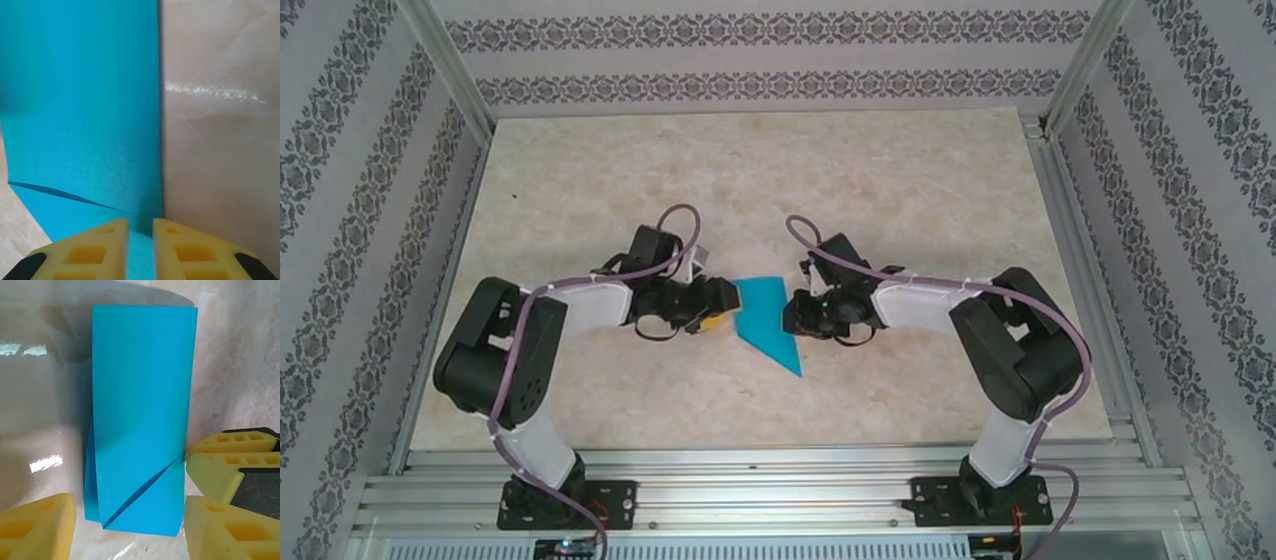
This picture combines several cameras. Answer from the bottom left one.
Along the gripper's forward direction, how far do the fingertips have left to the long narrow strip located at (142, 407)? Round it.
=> 3 cm
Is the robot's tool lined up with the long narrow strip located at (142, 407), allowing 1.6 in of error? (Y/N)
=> Y
